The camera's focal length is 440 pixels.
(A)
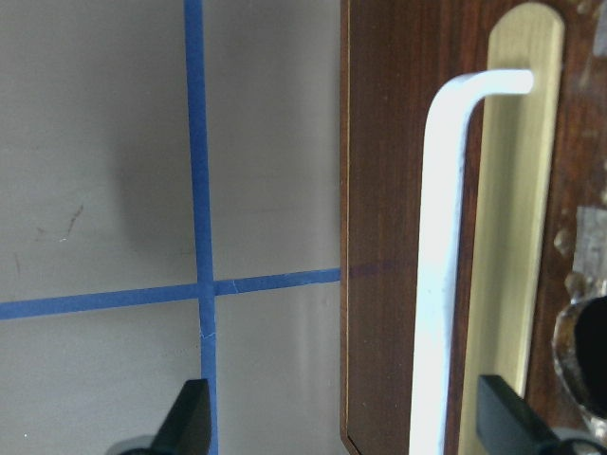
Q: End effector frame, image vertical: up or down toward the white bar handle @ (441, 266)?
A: Up.
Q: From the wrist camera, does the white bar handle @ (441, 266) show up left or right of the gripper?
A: Right.
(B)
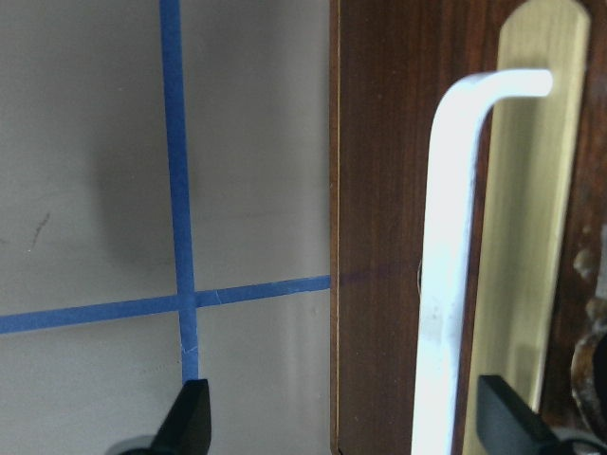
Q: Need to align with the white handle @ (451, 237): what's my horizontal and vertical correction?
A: Right by 3.0 cm; up by 5.8 cm.
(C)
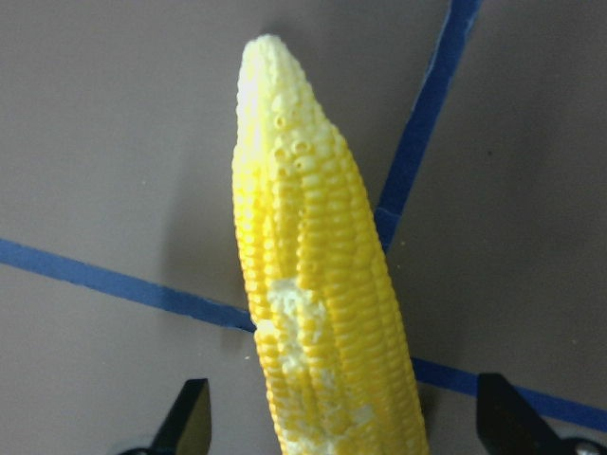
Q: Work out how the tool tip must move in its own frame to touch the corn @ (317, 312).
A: Left by 0.9 cm; up by 3.6 cm; back by 2.5 cm.
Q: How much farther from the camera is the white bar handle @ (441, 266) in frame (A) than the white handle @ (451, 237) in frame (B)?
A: 2.0 cm.
